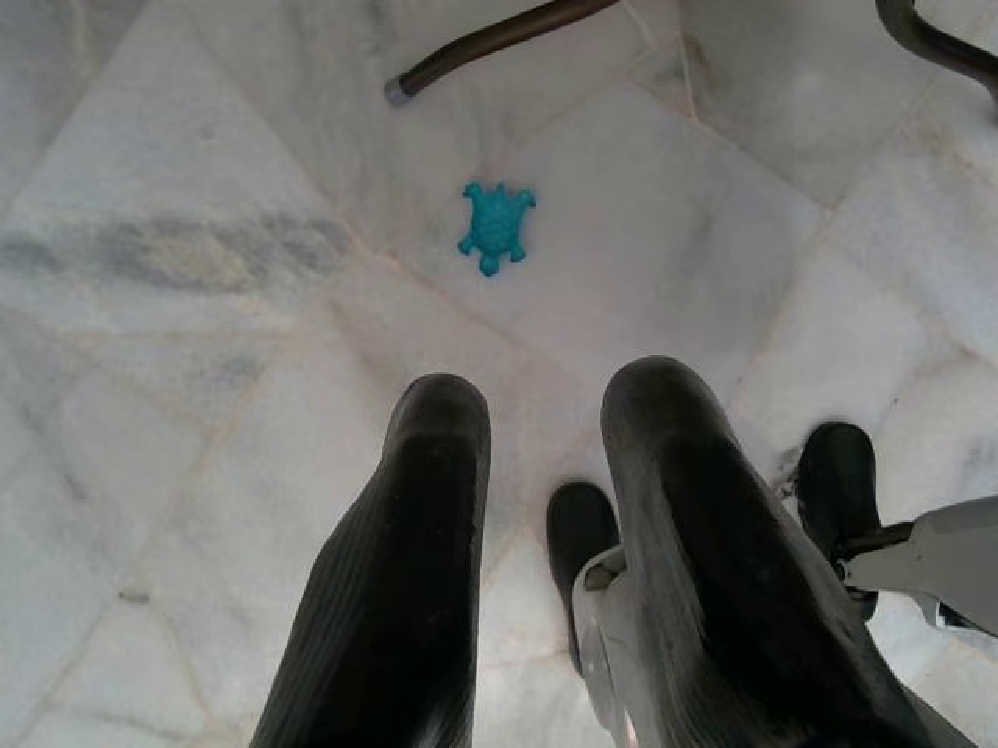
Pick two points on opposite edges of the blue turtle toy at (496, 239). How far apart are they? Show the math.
Actual span ≈ 8.9 cm
Edges: (493, 273), (501, 183)
Apparent span = √((501 − 493)² + (273 − 183)²) = 90 px
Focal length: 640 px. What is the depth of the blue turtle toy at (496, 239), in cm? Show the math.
Distance from the camera = focal length × actual span / apparent span = 640 × 8.9 / 90 = 63.3 cm
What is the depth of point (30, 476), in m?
0.651
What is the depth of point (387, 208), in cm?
63.9
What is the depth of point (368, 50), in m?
0.646
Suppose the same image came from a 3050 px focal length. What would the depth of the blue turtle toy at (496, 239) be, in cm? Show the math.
Distance from the camera = focal length × actual span / apparent span = 3050 × 8.9 / 90 = 301.6 cm
